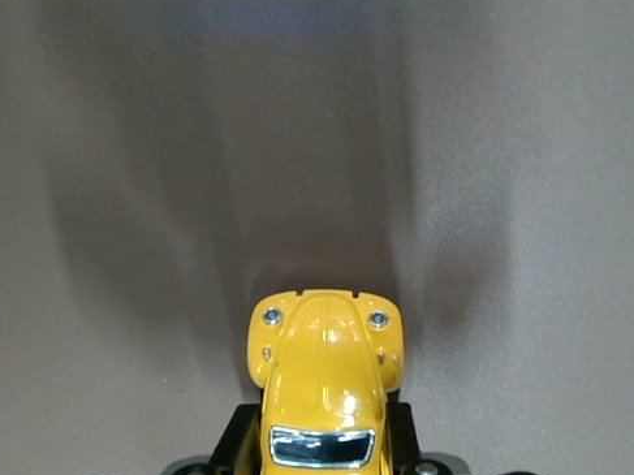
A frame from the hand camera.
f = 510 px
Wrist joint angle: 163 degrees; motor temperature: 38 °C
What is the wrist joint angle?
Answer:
163 degrees.
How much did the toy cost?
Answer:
I can't tell from the photo how much the toy cost.
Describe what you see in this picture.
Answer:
A shiny yellow toy car with silver headlights and a dark windscreen sits at the bottom of the view, between black gripper parts, on a plain grey surface with blurry shadows.
how far away is the spot at x=345, y=48 from the camera in this shot
In centimetres, please.
Answer:
13.6 centimeters
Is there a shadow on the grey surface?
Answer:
Yes, there are soft dark shadows on the grey surface.
Measure how much further back the spot at x=124, y=238 is relative to the yellow beetle car at x=323, y=418. In centimetres, please.
Answer:
2.2 centimeters
Say whether the spot at x=574, y=5 is located less than 26 centimeters from the camera that shot this. Yes or no?
Answer:
yes
